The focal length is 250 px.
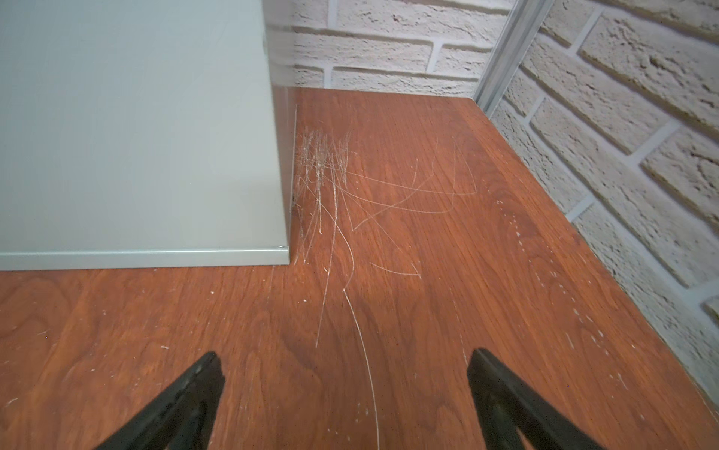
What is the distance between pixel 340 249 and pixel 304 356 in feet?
0.276

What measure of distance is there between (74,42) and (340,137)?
0.256m

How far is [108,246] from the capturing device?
0.568ft

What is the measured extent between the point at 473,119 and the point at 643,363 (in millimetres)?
319

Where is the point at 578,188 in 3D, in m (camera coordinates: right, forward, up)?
(0.294, 0.315, 0.037)

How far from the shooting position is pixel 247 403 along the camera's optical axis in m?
0.151

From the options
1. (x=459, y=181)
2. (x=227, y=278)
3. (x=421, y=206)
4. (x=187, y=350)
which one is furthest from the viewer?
(x=459, y=181)

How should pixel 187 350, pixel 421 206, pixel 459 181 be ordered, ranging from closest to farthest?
pixel 187 350
pixel 421 206
pixel 459 181

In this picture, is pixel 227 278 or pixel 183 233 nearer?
pixel 183 233

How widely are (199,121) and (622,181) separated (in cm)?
39.6

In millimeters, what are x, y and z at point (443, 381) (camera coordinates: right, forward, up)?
(66, 169, -102)

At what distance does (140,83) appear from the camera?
0.328ft

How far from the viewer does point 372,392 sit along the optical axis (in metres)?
0.161

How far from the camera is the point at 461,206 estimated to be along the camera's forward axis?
273 millimetres

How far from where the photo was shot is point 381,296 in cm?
20.1

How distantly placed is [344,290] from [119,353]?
0.491ft

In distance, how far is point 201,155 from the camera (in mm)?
126

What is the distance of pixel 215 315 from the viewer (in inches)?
7.02

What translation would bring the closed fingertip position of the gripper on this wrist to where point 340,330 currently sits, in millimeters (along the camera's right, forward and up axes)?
(-2, 87, -24)

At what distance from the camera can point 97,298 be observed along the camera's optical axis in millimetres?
176

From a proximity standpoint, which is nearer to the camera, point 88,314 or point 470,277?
point 88,314

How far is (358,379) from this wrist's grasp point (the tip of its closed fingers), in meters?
0.085

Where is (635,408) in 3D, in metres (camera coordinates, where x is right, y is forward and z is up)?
(0.199, 0.173, -0.121)

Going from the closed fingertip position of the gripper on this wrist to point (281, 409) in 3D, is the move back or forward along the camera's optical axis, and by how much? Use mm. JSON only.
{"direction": "forward", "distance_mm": 56}

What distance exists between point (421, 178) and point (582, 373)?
204mm

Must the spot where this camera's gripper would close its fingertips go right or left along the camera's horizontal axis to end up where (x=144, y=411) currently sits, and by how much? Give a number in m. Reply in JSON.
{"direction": "left", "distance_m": 0.052}

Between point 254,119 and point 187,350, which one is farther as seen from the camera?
point 187,350
